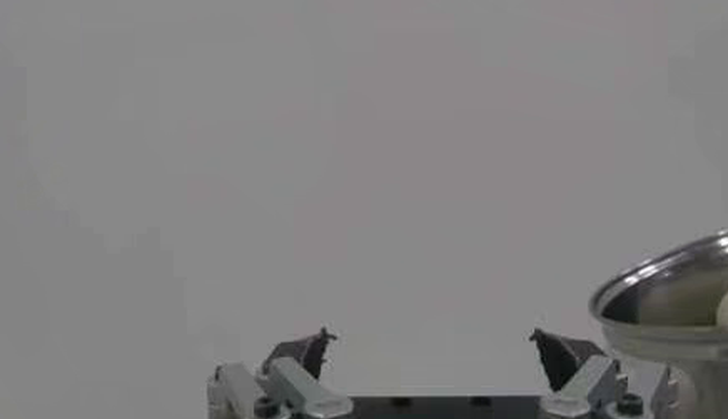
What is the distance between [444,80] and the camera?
2.078 feet

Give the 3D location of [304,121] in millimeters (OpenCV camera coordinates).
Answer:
(-66, -100, 634)

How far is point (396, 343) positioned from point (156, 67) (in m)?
0.41

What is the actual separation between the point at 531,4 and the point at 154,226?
1.654 ft

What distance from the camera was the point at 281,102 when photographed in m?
0.63

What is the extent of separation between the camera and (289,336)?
0.63 metres

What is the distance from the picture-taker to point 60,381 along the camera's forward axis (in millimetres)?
633

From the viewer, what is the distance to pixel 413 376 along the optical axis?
0.63 m

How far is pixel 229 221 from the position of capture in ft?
2.08

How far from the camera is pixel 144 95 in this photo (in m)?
0.64

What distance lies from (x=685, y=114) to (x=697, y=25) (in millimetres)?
108

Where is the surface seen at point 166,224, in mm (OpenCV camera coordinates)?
(-221, 17, 633)

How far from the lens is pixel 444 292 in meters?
0.63

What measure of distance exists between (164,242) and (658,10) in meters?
0.64

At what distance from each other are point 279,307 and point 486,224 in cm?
25.5

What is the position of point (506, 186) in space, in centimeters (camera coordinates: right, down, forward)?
(16.6, -2.7, 62.8)

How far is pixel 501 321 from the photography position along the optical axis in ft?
2.05

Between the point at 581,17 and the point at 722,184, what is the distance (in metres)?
0.26
